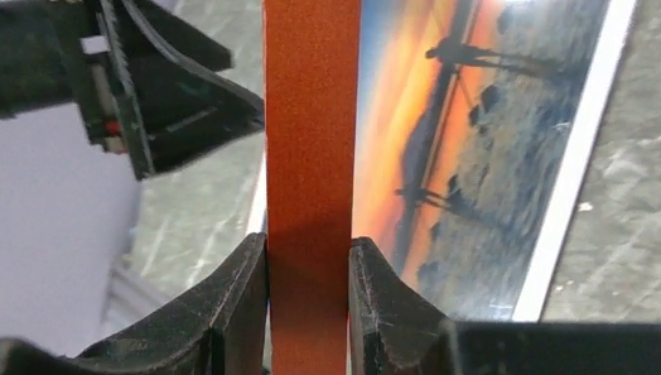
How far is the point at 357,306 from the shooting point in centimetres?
10.4

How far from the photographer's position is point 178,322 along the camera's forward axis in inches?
3.34

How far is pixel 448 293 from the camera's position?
17.29 inches

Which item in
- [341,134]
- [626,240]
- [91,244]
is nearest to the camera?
[341,134]

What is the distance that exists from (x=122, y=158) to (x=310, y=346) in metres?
0.615

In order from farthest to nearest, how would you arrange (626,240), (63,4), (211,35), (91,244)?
1. (91,244)
2. (211,35)
3. (626,240)
4. (63,4)

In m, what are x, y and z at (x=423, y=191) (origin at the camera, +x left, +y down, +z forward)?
(-0.076, 0.003, 0.452)

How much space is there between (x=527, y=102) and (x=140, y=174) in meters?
0.276

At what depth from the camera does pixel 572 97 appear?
14.94 inches

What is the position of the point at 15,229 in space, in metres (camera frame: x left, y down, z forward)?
(0.357, 0.047, 0.620)

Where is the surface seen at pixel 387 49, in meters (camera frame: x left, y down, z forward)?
(-0.050, -0.120, 0.473)

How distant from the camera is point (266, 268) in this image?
0.413 ft

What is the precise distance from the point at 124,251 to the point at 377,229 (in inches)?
16.26

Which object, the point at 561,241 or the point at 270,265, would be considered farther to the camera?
the point at 561,241

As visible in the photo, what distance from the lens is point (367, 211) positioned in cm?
48.6

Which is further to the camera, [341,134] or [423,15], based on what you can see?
[423,15]

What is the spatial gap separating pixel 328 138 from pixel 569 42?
0.321 metres

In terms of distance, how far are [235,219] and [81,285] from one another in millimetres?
264

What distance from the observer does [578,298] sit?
1.256 ft

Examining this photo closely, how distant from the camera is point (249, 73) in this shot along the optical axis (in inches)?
23.03

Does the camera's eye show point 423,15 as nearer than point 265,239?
No

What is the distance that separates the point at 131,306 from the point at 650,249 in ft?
1.984

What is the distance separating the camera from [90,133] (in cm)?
28.3
